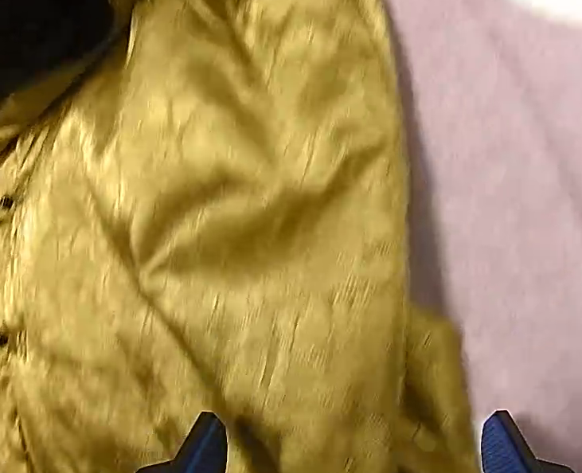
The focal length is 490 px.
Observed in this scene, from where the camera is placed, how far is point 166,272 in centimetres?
17.1

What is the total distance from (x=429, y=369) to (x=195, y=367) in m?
0.08

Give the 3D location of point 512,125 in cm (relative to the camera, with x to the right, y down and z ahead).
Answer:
(6.3, -3.4, 12.8)

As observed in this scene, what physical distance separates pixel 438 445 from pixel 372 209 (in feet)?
0.26

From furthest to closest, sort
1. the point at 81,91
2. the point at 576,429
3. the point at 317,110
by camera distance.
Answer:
the point at 81,91 → the point at 317,110 → the point at 576,429

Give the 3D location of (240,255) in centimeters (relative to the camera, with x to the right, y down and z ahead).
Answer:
(-1.6, 0.6, 15.8)

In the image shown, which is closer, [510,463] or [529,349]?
[510,463]

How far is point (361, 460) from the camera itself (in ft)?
0.44

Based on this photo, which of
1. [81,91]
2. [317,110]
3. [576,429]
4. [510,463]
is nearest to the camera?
[510,463]

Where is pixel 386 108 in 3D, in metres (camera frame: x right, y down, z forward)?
(0.028, -0.039, 0.144)

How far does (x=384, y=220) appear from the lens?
0.454 feet

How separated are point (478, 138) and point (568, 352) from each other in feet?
0.23

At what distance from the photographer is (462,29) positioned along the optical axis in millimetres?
140

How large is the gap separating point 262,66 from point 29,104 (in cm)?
15.2

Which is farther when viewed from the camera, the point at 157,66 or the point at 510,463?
the point at 157,66

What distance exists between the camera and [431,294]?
148mm

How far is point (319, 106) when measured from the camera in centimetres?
15.3

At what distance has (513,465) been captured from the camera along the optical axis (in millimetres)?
85

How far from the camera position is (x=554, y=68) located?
0.12 metres

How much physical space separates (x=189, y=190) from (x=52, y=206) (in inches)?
3.82

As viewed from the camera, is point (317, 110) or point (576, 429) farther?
point (317, 110)

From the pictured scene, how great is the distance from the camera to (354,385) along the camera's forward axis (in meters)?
0.13

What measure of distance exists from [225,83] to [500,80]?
0.309ft
